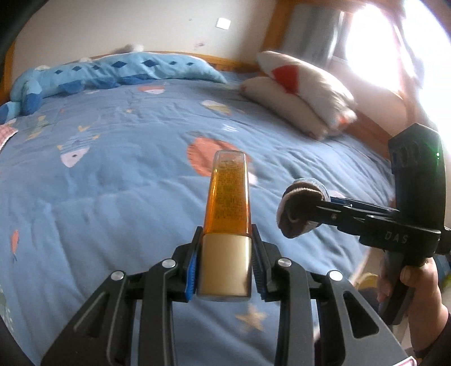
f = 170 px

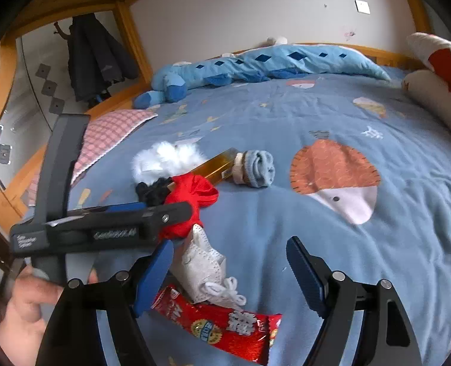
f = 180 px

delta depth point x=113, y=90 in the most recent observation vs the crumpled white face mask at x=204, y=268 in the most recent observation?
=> Just about 1020 millimetres.
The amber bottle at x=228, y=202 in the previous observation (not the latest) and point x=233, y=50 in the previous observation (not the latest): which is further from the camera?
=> Point x=233, y=50 in the previous observation (not the latest), I'd say.
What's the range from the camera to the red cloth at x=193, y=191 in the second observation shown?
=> The camera is 208 millimetres from the red cloth at x=193, y=191 in the second observation shown.
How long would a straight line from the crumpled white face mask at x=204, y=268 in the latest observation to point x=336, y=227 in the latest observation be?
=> Approximately 132 millimetres.
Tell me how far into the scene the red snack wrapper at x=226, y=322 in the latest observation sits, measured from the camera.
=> Roughly 103 millimetres from the viewpoint.
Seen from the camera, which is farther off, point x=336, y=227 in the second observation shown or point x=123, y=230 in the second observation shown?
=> Point x=336, y=227 in the second observation shown, by depth.
